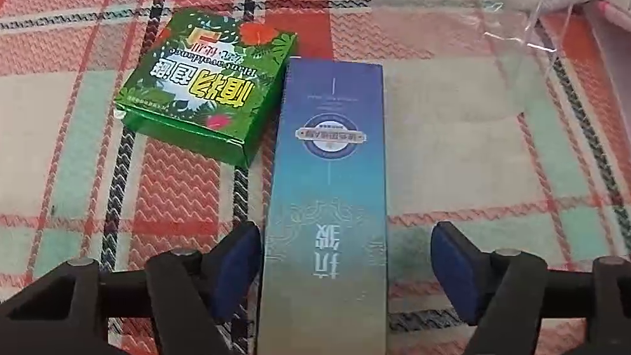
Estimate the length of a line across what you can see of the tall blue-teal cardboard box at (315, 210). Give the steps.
Real size ≈ 3.6 cm
Opposite edges: (268, 209), (385, 213)
Size in pixels = sqrt((385 - 268)^2 + (213 - 209)^2) = 117 px
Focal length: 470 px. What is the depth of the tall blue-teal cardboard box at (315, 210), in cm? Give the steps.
Depth = focal length * real size / size in pixels = 470 * 3.6 / 117 = 14.5 cm
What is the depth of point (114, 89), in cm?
20.2
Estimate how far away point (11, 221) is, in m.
0.156
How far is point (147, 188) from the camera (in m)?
0.173
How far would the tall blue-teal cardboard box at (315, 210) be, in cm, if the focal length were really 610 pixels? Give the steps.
Depth = focal length * real size / size in pixels = 610 * 3.6 / 117 = 18.8 cm
